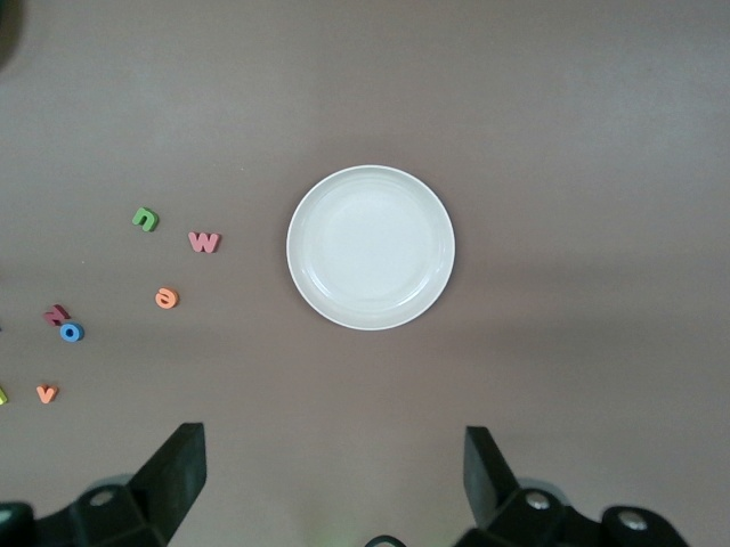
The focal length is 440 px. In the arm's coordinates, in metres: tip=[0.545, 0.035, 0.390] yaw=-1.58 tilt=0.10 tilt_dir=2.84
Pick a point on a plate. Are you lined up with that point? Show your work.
Plate: pixel (371, 245)
Where the gripper would land: (364, 258)
Error right in the picture ≈ 0.008 m
Error up in the picture ≈ 0.016 m
Picture right, in the arm's axes = (cos(yaw), sin(yaw)) = (cos(-1.58), sin(-1.58)) = (-0.009, -1.000)
Picture up, in the arm's axes = (-sin(yaw), cos(yaw)) = (1.000, -0.009)
Move = error right * picture right + error up * picture up = 0.008 * (-0.009, -1.000) + 0.016 * (1.000, -0.009) = (0.016, -0.008) m
Goal = tip + move = (0.545, 0.035) + (0.016, -0.008) = (0.561, 0.027) m
Distance to move = sqrt(0.016^2 + (-0.008)^2) = 0.018 m
Lined up (within 0.02 m)? 0.018 < 0.02, so yes
